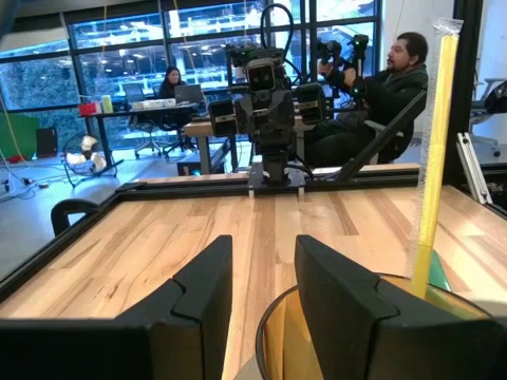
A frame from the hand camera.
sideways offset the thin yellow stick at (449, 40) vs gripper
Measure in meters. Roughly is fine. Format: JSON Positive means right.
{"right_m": 0.08}
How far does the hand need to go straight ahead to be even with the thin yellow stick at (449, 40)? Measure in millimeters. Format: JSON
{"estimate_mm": 62}
